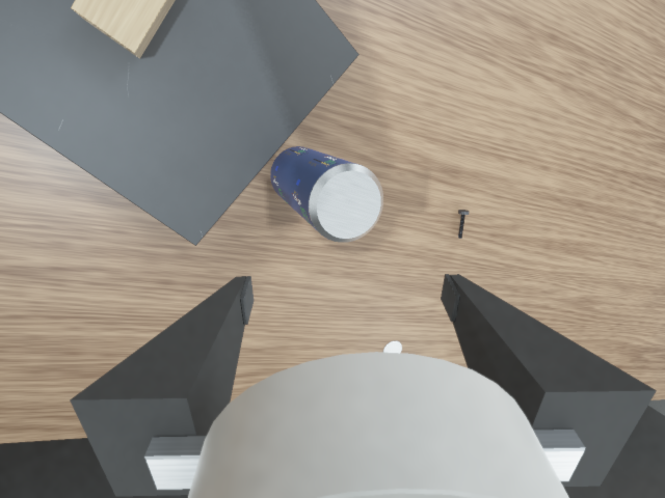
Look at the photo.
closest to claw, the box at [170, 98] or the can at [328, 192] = the can
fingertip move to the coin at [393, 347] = right 2.9 inches; down 9.7 inches; forward 8.7 inches
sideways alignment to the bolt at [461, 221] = right 5.9 inches
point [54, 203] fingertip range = 10.9 inches
